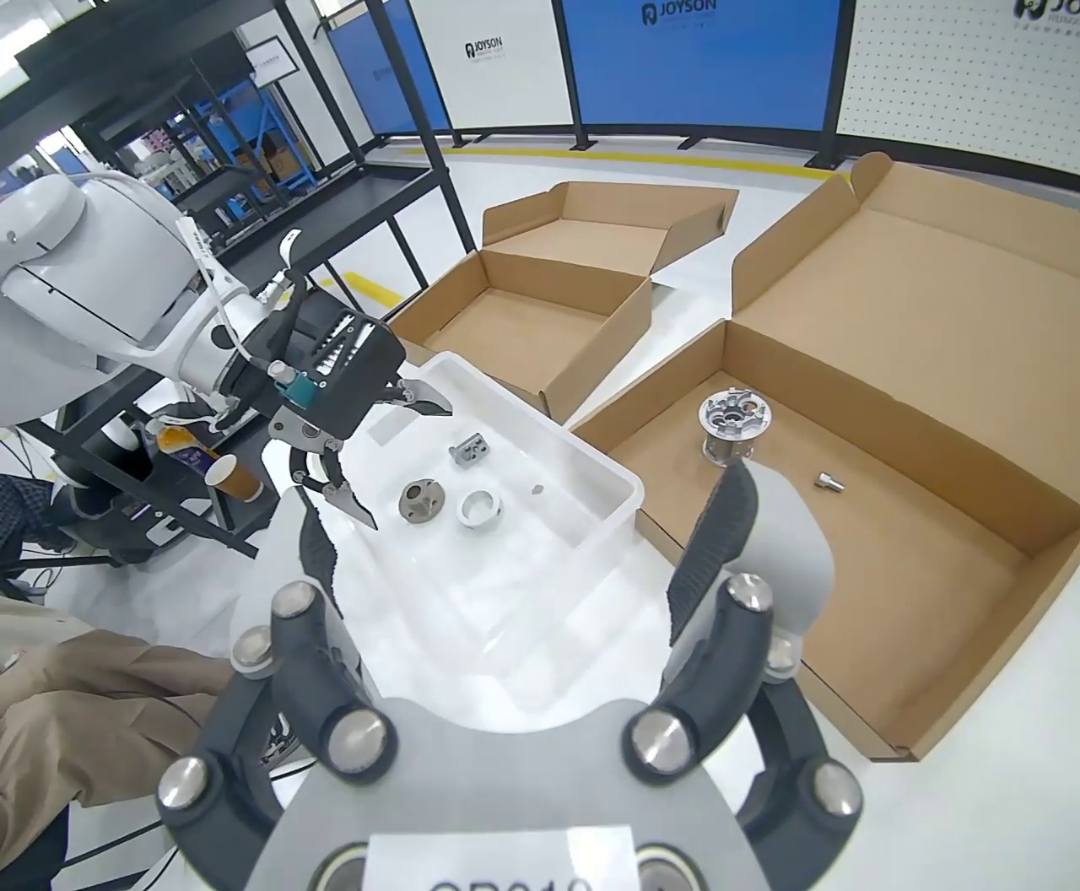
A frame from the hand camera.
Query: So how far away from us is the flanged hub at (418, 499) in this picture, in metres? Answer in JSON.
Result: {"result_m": 0.449}
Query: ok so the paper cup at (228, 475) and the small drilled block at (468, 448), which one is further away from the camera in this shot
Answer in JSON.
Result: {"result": "paper cup"}
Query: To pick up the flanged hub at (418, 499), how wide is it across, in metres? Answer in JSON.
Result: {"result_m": 0.052}
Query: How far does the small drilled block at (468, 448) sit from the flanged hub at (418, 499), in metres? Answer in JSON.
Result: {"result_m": 0.080}
